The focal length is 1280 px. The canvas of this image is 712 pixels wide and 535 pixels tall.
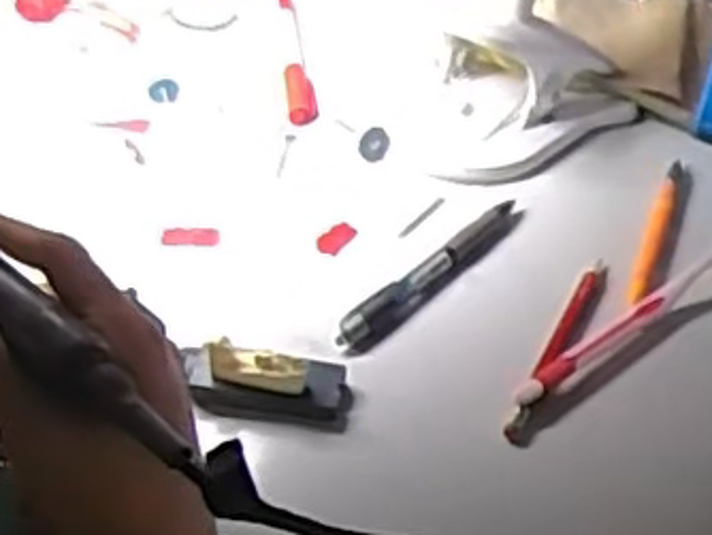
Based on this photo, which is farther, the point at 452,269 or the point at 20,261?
the point at 452,269

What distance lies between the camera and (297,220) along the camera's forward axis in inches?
26.13

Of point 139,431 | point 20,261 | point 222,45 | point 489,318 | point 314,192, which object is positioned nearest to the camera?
point 139,431

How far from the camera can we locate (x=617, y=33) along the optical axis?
0.81m

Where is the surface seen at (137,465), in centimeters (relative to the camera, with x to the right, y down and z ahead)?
(-7.4, 6.8, 44.1)

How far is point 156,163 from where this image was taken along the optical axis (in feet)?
2.32

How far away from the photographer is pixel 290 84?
29.31 inches

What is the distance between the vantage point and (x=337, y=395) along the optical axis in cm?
55.7

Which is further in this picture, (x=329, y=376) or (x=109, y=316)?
(x=329, y=376)

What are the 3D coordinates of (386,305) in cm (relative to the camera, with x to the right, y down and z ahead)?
(1.5, 1.8, 60.0)

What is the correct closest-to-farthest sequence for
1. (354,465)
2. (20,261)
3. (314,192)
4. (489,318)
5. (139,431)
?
1. (139,431)
2. (20,261)
3. (354,465)
4. (489,318)
5. (314,192)

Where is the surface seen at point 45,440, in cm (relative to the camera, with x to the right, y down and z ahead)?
(-10.8, 6.1, 45.4)

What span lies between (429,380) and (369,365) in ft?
0.09

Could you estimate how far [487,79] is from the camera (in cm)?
72.5

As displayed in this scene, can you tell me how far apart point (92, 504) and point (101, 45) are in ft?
1.32

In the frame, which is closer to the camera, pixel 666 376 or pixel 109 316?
pixel 109 316

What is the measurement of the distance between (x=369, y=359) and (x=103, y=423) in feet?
0.54

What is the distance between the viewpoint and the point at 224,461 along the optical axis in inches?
16.87

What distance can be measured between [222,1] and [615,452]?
412 mm

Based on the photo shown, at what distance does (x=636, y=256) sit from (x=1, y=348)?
316 mm

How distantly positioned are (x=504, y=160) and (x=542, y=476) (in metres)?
0.21

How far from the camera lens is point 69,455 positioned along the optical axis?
0.45m

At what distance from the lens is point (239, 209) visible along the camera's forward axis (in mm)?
670
